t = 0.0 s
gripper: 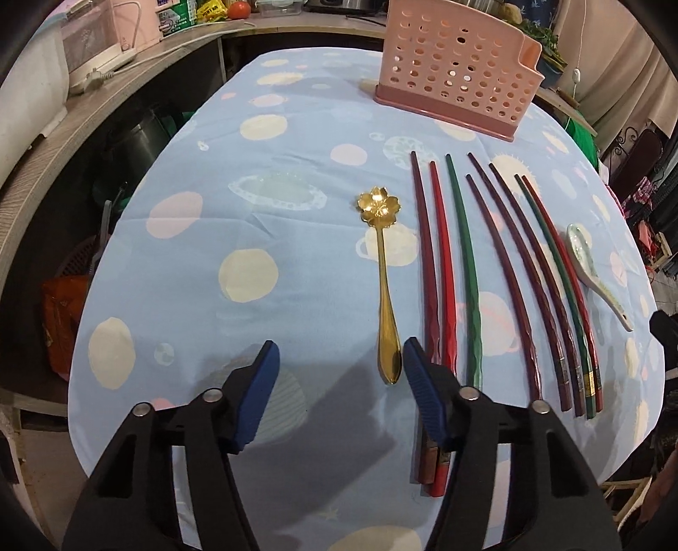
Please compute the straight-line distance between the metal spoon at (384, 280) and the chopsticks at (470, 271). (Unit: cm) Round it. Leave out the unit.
6

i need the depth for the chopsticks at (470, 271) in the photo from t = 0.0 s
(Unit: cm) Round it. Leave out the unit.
15

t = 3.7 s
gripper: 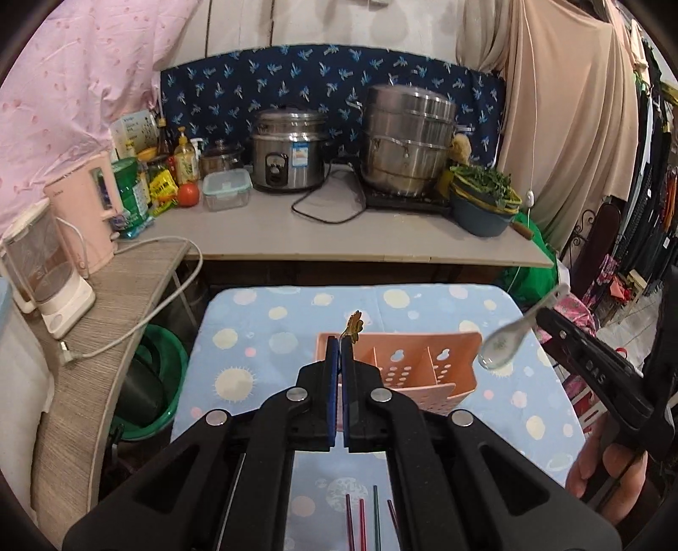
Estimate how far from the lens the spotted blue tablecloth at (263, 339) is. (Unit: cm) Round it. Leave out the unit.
42

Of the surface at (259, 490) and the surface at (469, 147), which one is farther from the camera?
surface at (469, 147)

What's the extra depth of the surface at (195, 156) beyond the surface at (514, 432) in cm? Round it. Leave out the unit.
49

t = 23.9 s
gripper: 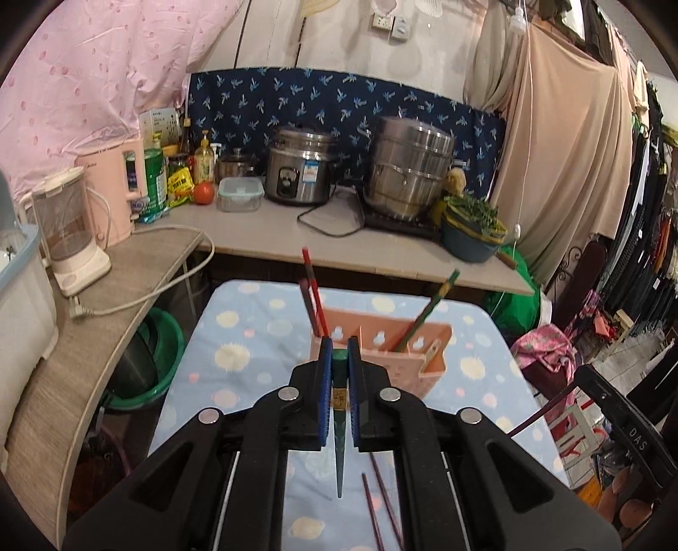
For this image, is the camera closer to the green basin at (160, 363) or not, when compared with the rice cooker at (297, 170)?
yes

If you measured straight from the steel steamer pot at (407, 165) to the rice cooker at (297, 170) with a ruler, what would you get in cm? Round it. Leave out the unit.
35

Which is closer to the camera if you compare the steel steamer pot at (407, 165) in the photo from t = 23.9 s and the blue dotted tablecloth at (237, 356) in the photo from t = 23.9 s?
blue dotted tablecloth

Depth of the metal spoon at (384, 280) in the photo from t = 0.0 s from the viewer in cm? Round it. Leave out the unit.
15

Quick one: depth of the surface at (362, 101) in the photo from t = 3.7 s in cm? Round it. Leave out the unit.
83

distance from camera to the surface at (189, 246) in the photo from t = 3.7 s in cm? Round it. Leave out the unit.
52

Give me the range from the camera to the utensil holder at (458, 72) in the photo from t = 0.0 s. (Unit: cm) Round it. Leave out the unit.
19

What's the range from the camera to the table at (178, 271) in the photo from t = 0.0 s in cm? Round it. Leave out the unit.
14

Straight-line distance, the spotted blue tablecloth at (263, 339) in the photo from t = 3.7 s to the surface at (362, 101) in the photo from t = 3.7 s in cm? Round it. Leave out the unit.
90

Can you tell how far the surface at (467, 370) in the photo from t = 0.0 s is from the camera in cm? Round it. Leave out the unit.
13

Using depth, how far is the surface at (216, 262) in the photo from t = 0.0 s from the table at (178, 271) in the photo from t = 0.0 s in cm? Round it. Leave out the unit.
3

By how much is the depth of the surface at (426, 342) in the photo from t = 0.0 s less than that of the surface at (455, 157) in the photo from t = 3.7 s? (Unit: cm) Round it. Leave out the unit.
63

